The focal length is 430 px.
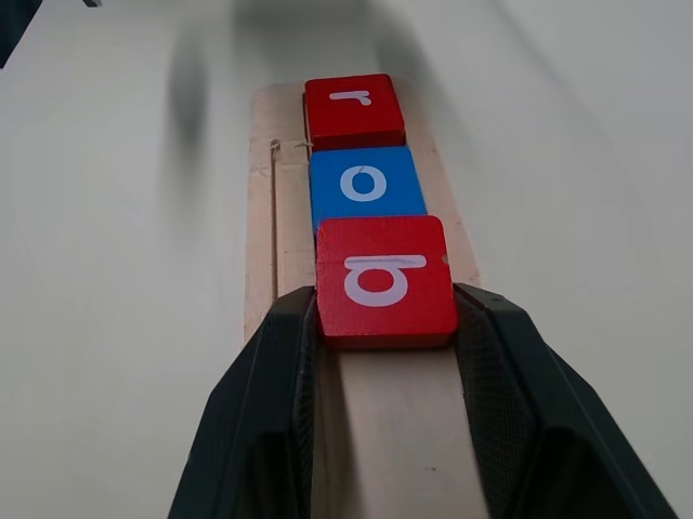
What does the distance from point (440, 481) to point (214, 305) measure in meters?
0.072

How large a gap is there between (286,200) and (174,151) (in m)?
0.053

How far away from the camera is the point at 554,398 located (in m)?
0.062

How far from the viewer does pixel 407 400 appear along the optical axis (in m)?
0.096

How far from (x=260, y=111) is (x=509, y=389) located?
131mm

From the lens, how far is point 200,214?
0.450 ft

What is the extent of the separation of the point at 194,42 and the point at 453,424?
0.623 ft

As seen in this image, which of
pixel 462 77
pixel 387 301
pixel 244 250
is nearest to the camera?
pixel 387 301

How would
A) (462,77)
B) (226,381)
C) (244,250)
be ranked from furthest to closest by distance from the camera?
(462,77) > (244,250) > (226,381)

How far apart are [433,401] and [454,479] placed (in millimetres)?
16

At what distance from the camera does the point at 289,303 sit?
88 millimetres

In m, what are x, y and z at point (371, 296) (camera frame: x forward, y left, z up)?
(0.093, -0.006, -0.008)

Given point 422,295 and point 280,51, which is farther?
point 280,51

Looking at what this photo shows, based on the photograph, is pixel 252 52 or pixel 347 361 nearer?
pixel 347 361

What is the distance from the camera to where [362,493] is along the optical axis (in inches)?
3.35

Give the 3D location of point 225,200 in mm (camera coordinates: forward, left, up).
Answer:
(140, 38, 20)

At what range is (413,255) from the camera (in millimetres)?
98

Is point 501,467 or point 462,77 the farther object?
point 462,77

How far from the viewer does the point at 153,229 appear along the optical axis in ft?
0.441

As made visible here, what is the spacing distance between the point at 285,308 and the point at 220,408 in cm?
2.6

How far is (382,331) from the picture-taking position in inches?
3.47

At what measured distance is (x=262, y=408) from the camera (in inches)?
2.42

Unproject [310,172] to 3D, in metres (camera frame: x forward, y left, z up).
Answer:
(0.131, 0.010, 0.027)
